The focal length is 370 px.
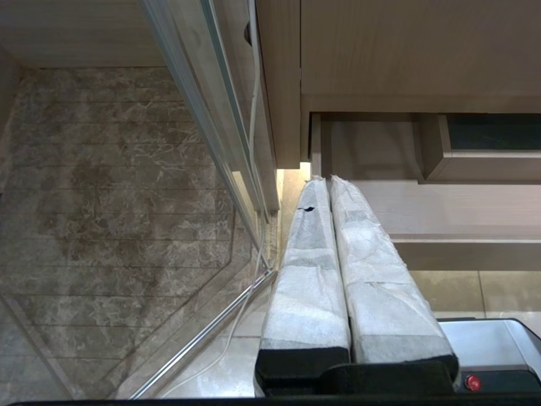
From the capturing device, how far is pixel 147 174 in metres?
1.161

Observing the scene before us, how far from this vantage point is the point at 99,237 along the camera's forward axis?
109.5 cm

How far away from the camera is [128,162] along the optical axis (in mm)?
1183

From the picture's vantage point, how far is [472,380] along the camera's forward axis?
2.216 ft

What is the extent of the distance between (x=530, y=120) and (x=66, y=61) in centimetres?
147.3

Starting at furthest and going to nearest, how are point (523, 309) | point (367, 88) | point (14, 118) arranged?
point (14, 118)
point (523, 309)
point (367, 88)

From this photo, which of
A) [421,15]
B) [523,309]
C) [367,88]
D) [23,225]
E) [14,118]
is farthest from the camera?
[14,118]

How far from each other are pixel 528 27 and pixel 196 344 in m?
0.952

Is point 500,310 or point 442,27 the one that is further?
point 500,310

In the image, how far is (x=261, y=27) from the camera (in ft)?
1.671

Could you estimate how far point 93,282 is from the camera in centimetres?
104.6

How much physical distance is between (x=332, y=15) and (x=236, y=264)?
2.354ft

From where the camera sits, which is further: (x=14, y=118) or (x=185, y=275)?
(x=14, y=118)

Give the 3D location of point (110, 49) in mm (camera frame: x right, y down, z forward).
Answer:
(-529, -510, 1251)

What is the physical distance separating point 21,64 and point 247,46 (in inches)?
48.25

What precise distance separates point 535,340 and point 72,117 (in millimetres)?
1449

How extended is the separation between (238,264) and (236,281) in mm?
49

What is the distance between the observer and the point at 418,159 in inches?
33.20

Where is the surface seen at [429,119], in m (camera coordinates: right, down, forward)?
(0.360, -0.189, 0.794)

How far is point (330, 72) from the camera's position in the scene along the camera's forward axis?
58.7cm

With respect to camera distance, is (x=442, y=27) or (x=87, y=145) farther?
(x=87, y=145)

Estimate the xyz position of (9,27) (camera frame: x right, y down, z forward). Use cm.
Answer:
(-80.3, -54.2, 118.6)

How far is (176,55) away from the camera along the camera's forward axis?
259mm
